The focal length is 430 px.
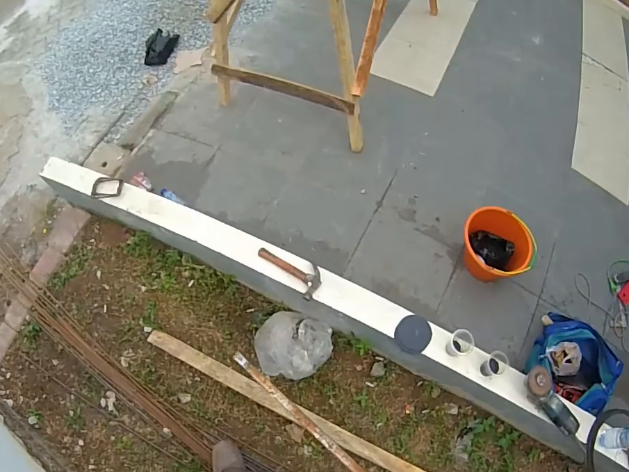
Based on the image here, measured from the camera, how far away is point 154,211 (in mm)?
1351

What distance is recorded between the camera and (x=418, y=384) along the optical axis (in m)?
1.438

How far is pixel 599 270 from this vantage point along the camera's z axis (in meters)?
1.698

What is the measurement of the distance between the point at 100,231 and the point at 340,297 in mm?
1033

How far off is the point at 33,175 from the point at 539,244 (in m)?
2.602

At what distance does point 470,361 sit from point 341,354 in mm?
485

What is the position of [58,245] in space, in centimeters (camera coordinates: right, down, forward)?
(-107.2, -0.5, 159.3)

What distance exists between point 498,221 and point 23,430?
6.443ft

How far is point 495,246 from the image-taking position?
1.640 m

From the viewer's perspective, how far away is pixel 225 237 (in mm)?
1357

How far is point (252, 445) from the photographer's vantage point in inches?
51.95

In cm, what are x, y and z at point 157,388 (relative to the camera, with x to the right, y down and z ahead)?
(-54.8, 52.3, 136.1)

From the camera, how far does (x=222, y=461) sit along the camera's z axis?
3.862ft

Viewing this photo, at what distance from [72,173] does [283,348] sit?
1052mm

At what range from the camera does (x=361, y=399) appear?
1.417 metres

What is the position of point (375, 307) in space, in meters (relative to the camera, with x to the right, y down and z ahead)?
(0.181, 0.204, 1.239)

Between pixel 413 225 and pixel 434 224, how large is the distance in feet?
0.331

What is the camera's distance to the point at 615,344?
5.128ft
